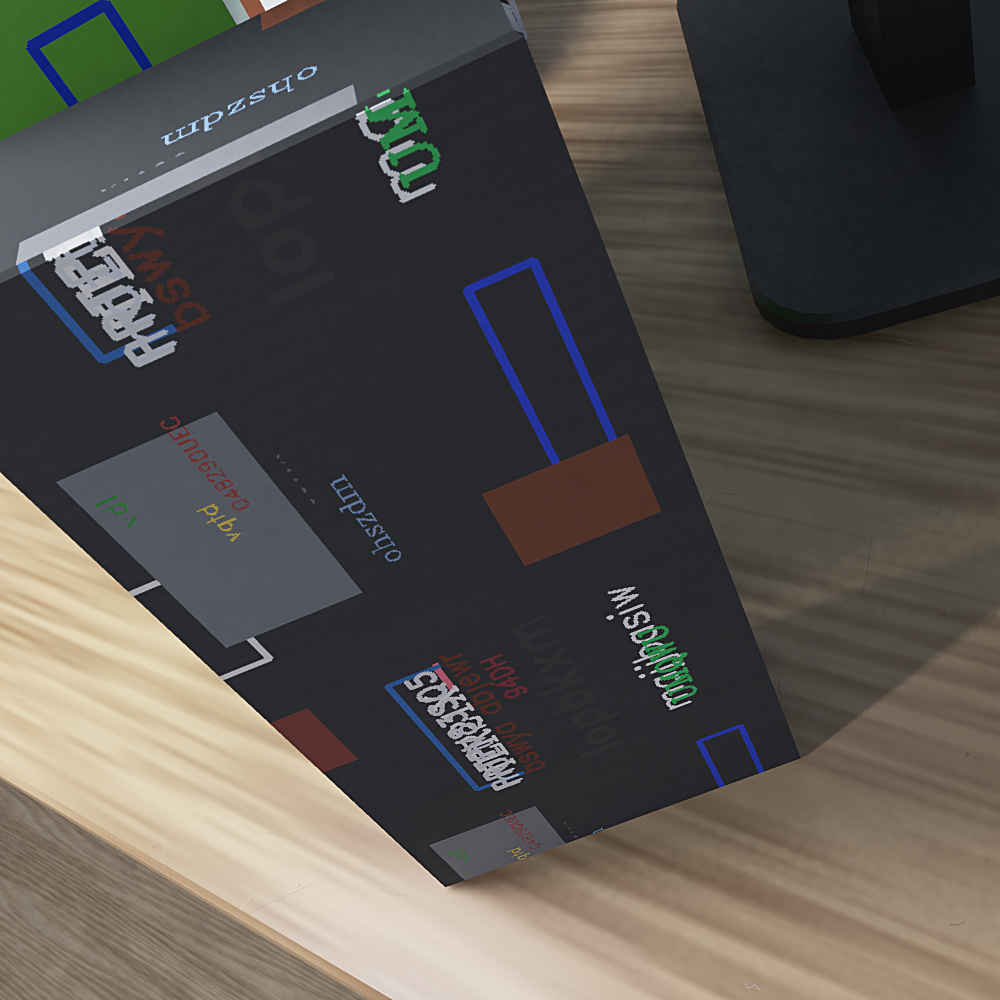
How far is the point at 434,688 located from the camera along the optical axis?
0.206 m

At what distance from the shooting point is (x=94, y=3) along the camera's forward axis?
16.1 centimetres

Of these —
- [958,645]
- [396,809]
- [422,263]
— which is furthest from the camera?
[958,645]

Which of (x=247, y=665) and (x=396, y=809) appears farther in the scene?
(x=396, y=809)

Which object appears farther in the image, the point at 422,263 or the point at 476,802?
the point at 476,802

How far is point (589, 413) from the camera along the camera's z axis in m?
0.165

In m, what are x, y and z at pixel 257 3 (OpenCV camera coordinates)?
(-0.091, -0.187, 0.434)

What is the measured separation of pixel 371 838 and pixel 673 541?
0.129 m

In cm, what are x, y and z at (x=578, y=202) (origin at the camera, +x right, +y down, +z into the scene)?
(1.0, -3.6, 14.0)

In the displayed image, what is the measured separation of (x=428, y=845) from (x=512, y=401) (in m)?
0.123

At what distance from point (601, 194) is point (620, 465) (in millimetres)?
251

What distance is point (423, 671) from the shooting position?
20.2 centimetres

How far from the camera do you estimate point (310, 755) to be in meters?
0.213

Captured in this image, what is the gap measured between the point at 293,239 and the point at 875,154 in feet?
0.861

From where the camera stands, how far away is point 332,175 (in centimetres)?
13.1

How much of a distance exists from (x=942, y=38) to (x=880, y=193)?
50 mm

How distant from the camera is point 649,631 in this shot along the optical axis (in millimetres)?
206

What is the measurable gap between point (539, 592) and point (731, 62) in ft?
0.927

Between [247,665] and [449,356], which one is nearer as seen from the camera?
[449,356]

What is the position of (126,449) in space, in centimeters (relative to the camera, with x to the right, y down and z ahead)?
(-5.0, -0.7, 15.4)

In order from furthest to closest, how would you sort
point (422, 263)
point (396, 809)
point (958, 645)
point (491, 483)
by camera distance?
point (958, 645)
point (396, 809)
point (491, 483)
point (422, 263)

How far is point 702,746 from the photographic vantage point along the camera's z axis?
0.238 m

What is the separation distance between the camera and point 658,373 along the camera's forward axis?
13.31 inches
